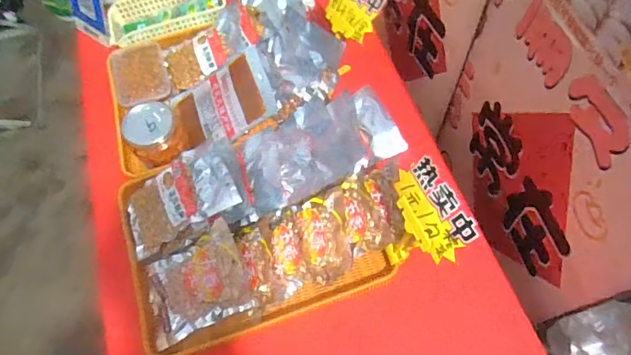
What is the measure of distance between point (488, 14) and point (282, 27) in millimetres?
399

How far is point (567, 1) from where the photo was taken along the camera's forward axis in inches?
22.14

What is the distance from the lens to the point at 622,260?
0.582 meters

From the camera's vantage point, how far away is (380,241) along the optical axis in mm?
697

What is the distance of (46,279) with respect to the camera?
1.526m

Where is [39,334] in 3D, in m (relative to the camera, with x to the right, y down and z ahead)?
(-0.907, 0.518, 1.457)

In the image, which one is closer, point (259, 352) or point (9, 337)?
point (259, 352)

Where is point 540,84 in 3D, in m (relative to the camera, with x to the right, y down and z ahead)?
(0.346, -0.143, 0.667)

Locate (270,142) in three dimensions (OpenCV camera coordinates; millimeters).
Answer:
(-82, -64, 798)

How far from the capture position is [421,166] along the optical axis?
609 millimetres

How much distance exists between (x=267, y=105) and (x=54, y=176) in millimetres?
1214

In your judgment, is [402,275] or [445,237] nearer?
[445,237]

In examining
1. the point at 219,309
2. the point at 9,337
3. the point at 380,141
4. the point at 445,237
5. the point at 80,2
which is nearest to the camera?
the point at 445,237

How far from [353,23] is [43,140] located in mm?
1555

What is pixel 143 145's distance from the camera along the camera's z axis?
32.92 inches

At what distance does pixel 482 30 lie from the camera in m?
0.795

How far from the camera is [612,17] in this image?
502 millimetres

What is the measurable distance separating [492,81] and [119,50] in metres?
0.799

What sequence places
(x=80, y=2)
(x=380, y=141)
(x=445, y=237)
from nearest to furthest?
(x=445, y=237) → (x=380, y=141) → (x=80, y=2)

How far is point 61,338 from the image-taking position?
4.689 ft

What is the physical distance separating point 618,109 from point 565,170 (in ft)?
0.491

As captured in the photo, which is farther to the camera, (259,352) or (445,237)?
(259,352)

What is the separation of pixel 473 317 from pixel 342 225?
0.296 meters
